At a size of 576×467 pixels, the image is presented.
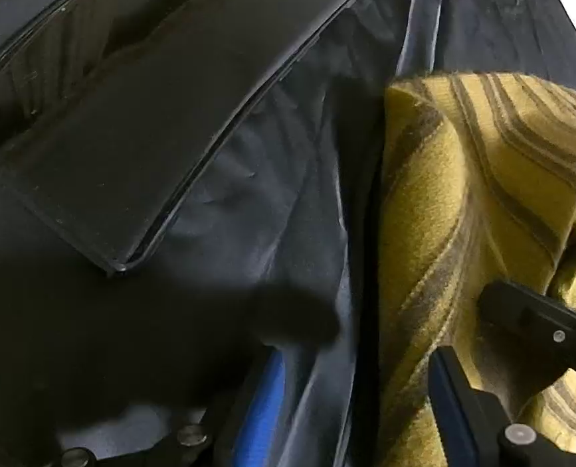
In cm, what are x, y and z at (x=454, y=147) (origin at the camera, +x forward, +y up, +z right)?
(15.2, 3.5, 6.6)

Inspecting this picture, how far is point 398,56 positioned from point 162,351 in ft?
0.532

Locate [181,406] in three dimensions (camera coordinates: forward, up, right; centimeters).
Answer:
(10.7, -4.8, -3.2)

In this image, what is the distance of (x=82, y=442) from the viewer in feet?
0.295

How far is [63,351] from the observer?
0.093 metres

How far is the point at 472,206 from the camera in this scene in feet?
0.540

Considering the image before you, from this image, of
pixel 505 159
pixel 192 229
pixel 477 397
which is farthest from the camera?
pixel 505 159

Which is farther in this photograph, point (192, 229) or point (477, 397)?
point (192, 229)

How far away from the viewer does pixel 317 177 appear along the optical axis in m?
0.144

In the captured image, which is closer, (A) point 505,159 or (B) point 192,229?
(B) point 192,229

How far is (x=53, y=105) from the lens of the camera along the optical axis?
0.096 meters

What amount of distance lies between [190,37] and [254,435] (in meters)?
0.117

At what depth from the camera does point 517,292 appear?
147 millimetres

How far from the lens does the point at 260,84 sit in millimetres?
133

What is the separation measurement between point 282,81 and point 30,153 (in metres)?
0.089

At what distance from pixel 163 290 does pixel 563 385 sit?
10.00 inches

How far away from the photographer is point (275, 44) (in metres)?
0.138

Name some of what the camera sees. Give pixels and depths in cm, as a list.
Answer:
- glossy black rectangular tray (150, 85): 11.2 cm
